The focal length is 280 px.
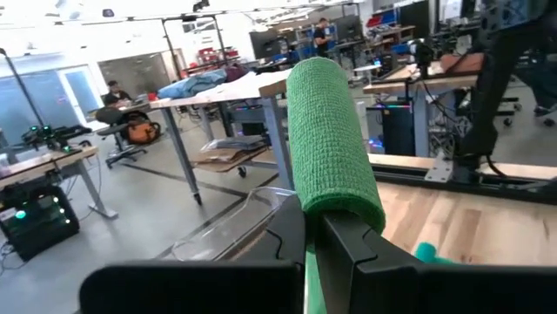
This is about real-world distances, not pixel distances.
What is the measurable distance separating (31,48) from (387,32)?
5422 mm

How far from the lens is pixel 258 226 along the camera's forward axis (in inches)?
27.10

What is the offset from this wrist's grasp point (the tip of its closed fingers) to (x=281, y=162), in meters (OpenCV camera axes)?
(-0.002, 0.002, 1.617)

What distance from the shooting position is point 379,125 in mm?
2680

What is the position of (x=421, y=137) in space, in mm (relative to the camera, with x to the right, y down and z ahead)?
(1163, -180, 2309)

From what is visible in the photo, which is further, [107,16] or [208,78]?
[107,16]

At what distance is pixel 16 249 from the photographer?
7.812ft

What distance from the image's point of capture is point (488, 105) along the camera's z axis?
0.54 meters

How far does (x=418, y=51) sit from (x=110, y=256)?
2802 millimetres

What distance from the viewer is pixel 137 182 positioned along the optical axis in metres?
3.71

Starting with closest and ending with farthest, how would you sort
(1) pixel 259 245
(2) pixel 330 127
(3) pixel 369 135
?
(1) pixel 259 245
(2) pixel 330 127
(3) pixel 369 135

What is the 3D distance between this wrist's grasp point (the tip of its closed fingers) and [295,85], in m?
0.07

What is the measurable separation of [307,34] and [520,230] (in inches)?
204.73

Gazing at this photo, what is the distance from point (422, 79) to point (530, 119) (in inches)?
70.01

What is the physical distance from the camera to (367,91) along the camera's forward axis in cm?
226.9

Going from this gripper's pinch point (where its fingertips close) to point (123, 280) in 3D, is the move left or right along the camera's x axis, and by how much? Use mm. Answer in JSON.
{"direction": "left", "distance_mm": 30}

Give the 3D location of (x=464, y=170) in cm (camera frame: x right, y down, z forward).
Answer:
(43.3, 2.6, 65.7)

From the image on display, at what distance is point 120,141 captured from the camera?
202.60 inches

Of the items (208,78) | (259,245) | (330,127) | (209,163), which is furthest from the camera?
(209,163)

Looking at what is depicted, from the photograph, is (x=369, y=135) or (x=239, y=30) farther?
(x=239, y=30)

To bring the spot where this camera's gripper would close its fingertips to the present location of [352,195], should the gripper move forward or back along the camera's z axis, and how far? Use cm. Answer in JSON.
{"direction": "back", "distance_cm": 1.9}

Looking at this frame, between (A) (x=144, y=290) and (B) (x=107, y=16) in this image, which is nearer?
(A) (x=144, y=290)

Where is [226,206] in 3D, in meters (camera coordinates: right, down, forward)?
(-0.499, 0.437, 2.628)

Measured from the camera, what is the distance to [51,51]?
13.541 ft

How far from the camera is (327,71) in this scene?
0.14 meters

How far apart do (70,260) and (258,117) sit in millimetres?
2003

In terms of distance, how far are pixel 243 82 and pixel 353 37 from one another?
396.5cm
